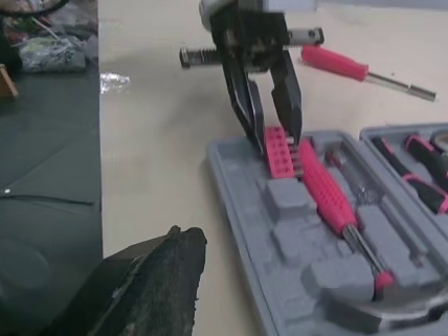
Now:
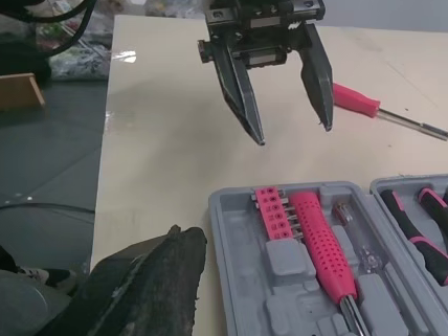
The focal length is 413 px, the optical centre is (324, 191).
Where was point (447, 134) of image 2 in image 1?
[434, 94]
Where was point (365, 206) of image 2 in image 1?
[358, 150]
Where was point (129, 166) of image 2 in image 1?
[125, 124]
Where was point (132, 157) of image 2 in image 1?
[127, 116]
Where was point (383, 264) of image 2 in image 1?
[380, 197]
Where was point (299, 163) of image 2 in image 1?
hidden
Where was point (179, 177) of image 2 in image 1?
[176, 132]
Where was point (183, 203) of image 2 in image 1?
[182, 154]
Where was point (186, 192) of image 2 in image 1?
[184, 144]
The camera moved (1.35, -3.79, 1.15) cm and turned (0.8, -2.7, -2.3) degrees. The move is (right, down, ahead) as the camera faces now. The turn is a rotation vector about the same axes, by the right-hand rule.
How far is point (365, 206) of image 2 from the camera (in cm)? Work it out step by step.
In image 1: (358, 150)
Lens distortion: small
Corrected for the turn = (358, 150) rotated by (-0.8, 2.7, 2.3) degrees = (379, 157)
Shift in y = 157 - 206 = -49 px
Pixels from centre = 157 - 191 = -34 px
Depth = (focal length · move down - pixels from centre · move ahead) / shift = (413 · (-3.79) - (-34) · 1.15) / (-49) = (-1565.27 - (-39.1)) / (-49) = -1526.17 / (-49) = 31.1 cm
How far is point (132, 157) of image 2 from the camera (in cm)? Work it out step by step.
In image 1: (127, 116)
Lens distortion: small
Corrected for the turn = (127, 116) rotated by (-0.8, 2.7, 2.3) degrees = (154, 116)
Shift in y = 116 - 157 = -41 px
Pixels from centre = 116 - 191 = -75 px
Depth = (focal length · move down - pixels from centre · move ahead) / shift = (413 · (-3.79) - (-75) · 1.15) / (-41) = (-1565.27 - (-86.25)) / (-41) = -1479.02 / (-41) = 36.1 cm
